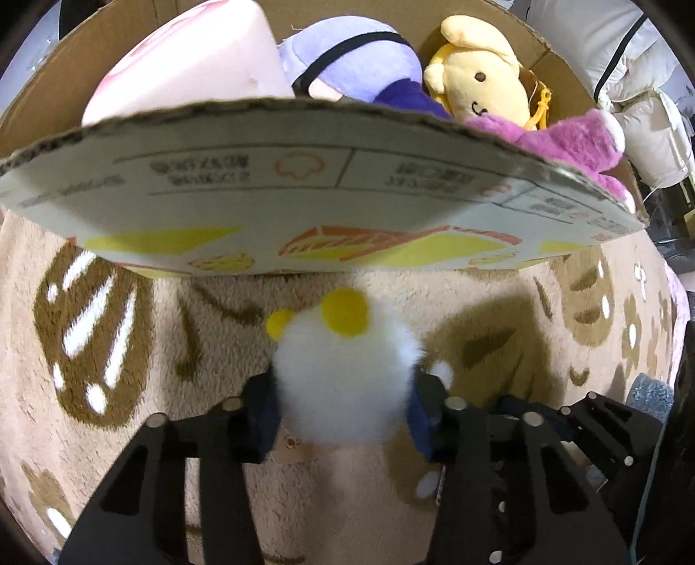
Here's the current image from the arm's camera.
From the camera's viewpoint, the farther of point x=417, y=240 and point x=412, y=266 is point x=412, y=266.
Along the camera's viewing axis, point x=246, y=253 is 86mm out.
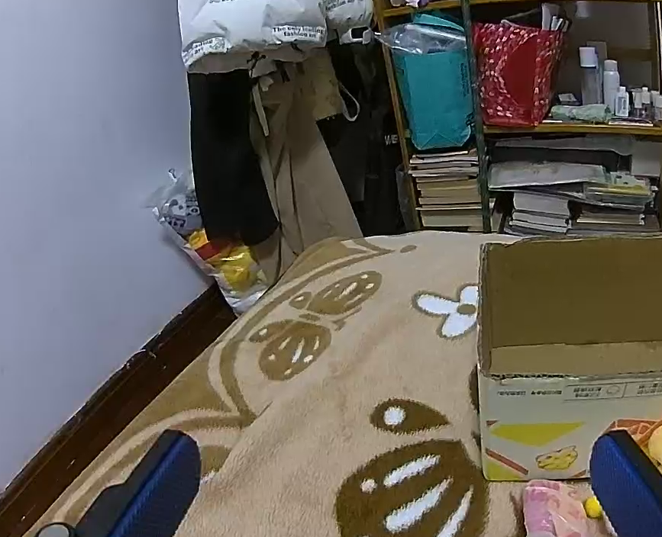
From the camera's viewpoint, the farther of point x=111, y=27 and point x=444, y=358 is point x=111, y=27.
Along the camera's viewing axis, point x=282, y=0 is 802mm out.
